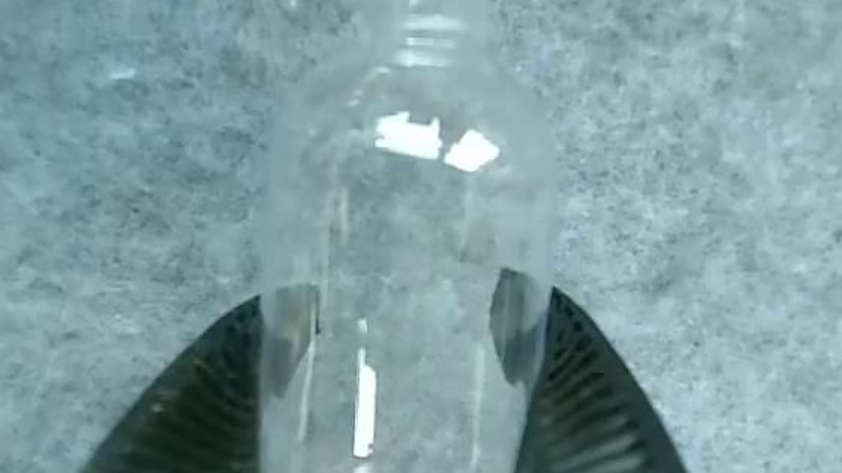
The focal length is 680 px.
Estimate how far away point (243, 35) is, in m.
0.134
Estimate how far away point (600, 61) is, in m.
0.139
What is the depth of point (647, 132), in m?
0.142
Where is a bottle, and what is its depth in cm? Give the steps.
Pixel: (404, 246)
Opposite edges: (264, 230), (551, 232)
Apparent span = sqrt((551 - 264)^2 + (232 - 230)^2) = 287 px
Physical span: about 5.9 cm
Distance = focal length * physical span / apparent span = 680 * 5.9 / 287 = 14.0 cm
